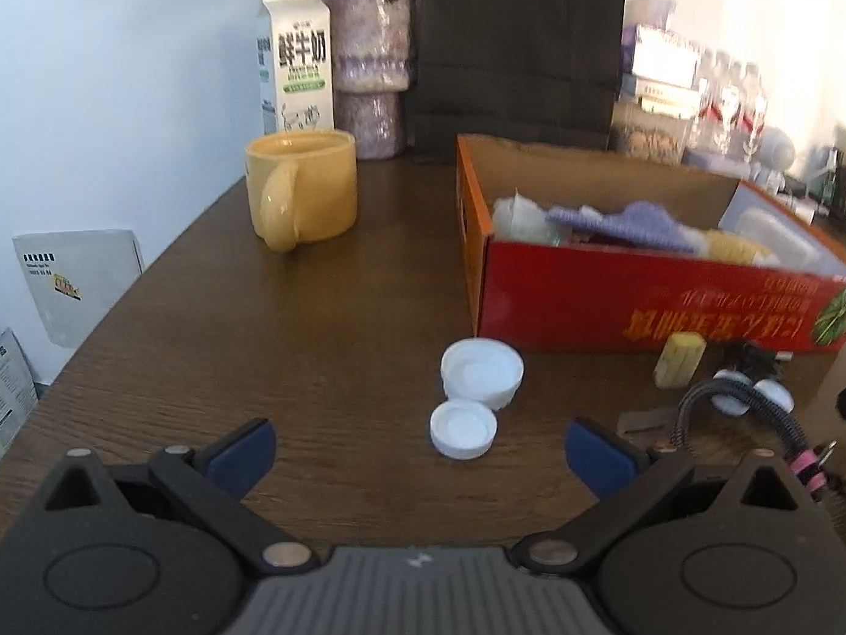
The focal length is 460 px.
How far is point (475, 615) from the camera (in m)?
0.05
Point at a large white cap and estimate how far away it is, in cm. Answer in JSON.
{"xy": [482, 373], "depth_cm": 22.2}
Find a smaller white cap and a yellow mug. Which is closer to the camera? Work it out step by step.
Smaller white cap: at (463, 428), depth ≈ 20.0 cm
Yellow mug: at (302, 186), depth ≈ 33.6 cm
Compare the depths: 20.0 < 33.6
Closer: smaller white cap
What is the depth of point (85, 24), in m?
0.53
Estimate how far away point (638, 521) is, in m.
0.07
